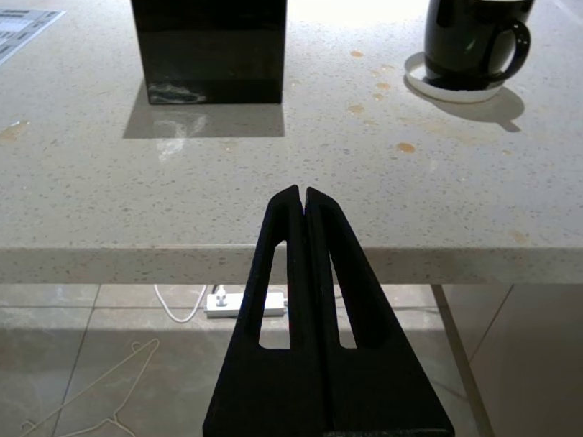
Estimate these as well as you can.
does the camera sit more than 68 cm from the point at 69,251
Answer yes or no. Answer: no
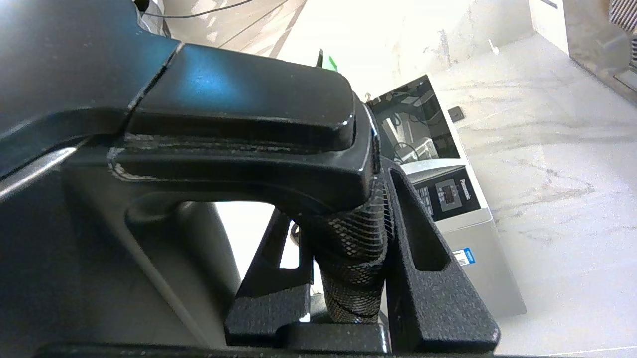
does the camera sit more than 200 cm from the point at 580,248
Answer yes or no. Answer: no
